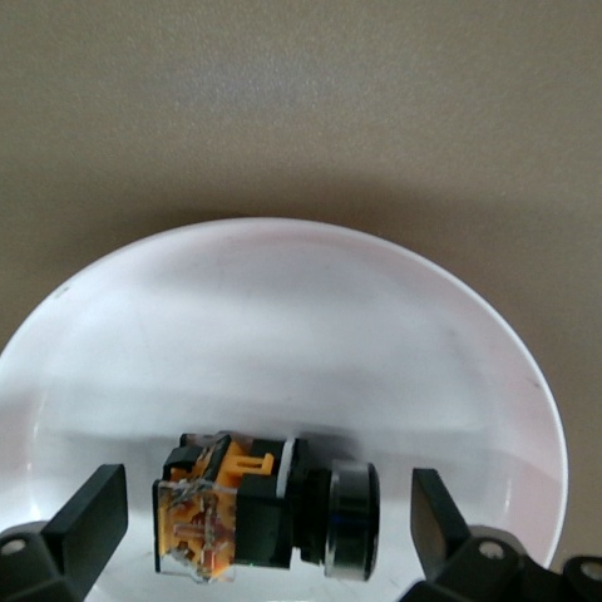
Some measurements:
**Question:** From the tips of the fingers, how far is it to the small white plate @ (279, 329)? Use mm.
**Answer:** 53

